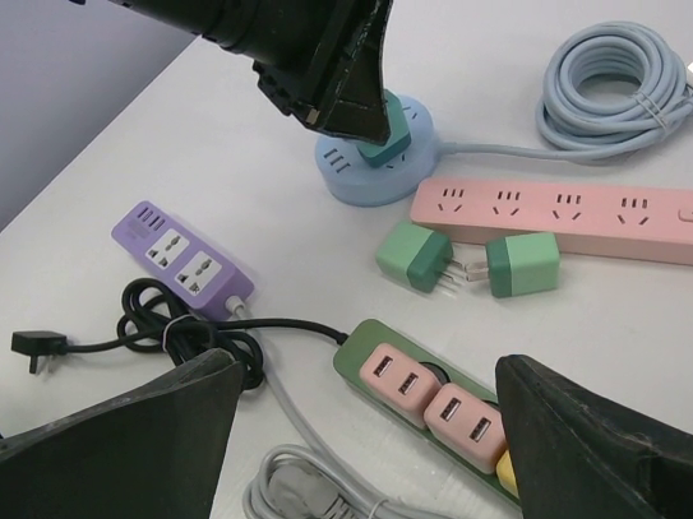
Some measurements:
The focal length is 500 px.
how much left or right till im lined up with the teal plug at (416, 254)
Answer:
Right 3.2 cm.
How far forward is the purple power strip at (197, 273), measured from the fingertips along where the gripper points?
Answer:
20.3 cm.
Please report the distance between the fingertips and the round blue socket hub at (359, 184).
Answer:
28.7 cm.
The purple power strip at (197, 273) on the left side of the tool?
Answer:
Yes.
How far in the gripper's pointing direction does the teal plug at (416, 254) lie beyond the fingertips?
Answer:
18.0 cm.
